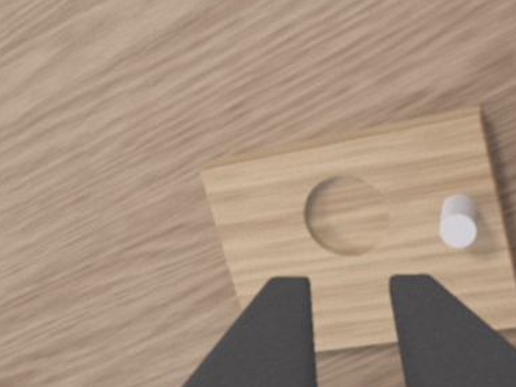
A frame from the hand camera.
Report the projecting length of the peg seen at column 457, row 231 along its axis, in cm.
approximately 1.8 cm

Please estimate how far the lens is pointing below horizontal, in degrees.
approximately 65°

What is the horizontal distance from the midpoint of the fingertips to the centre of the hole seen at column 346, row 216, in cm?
approximately 5.1 cm

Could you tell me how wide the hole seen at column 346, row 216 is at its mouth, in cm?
approximately 3.0 cm

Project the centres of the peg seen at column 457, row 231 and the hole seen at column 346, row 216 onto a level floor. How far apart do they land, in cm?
approximately 3.8 cm

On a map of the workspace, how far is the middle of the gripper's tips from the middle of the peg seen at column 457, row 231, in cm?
approximately 4.3 cm

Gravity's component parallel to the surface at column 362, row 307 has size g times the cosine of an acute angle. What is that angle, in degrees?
approximately 90°

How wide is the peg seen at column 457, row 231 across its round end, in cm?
approximately 1.1 cm

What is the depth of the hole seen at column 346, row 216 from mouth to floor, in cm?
approximately 0.5 cm

